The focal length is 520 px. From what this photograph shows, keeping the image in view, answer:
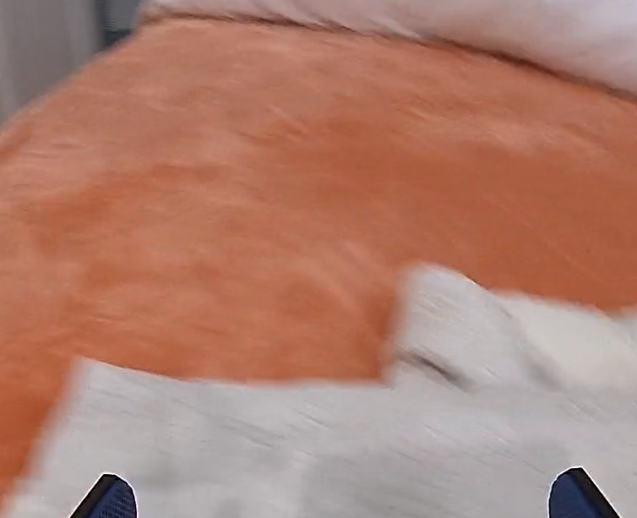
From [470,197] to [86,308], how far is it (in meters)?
0.302

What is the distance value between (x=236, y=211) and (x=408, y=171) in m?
0.156

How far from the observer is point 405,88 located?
0.609 m

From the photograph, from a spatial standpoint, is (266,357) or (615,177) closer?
(266,357)

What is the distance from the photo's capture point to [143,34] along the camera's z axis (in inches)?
30.89

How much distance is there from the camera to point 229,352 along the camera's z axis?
0.913 feet

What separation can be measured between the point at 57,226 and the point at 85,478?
23.7 cm

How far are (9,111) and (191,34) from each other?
75.5cm

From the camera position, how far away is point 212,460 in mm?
187

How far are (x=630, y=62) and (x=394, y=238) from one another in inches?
23.70

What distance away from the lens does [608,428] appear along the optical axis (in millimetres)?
196

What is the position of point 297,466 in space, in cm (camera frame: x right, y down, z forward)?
(-0.8, 7.6, 18.3)

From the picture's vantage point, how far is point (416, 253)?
1.166 ft

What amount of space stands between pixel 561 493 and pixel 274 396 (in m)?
0.139

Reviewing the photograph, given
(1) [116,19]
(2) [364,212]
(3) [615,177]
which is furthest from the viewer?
(1) [116,19]

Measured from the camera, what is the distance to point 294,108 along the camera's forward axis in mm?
537

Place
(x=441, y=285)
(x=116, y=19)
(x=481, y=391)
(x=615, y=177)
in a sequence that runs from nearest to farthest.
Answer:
(x=481, y=391) < (x=441, y=285) < (x=615, y=177) < (x=116, y=19)

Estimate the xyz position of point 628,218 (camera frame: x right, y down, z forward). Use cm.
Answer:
(27.9, -4.6, 41.8)

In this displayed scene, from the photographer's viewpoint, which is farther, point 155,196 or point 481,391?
point 155,196

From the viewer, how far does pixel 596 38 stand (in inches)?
26.65

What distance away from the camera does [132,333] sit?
0.934 ft

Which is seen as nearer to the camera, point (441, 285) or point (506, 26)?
point (441, 285)

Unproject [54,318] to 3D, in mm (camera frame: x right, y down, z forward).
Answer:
(-160, 32, 288)
